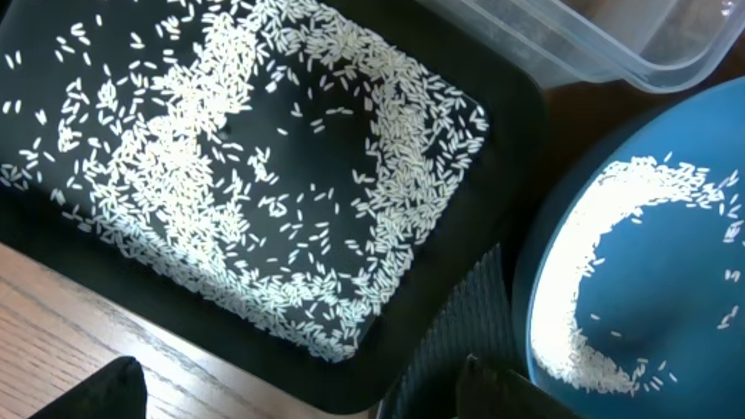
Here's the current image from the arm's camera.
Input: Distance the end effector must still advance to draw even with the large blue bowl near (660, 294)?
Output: Around 14.7 centimetres forward.
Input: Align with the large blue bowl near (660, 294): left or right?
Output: Going by the photo, right.
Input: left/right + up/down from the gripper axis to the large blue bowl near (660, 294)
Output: Move the gripper 20.5 centimetres right and 8.4 centimetres down.
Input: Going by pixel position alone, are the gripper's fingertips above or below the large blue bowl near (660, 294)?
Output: In the image, the gripper's fingertips are below the large blue bowl near (660, 294).
